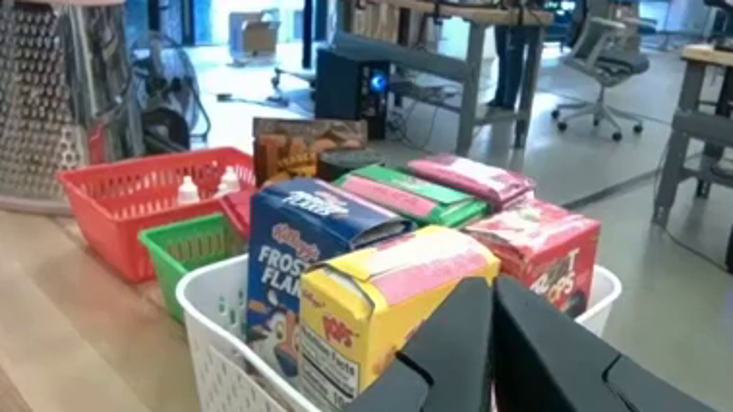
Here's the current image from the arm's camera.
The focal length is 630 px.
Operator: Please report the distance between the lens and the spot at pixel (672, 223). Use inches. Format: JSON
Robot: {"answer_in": 90}
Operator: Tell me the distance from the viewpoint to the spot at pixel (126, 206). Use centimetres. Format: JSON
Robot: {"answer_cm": 52}
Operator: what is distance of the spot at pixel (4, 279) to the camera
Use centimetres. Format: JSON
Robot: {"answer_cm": 47}
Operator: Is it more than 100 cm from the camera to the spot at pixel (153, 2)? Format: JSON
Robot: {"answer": true}
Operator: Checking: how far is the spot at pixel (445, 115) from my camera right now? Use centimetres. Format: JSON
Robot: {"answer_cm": 304}
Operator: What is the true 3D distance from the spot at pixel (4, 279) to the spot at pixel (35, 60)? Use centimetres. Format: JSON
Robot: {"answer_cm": 20}
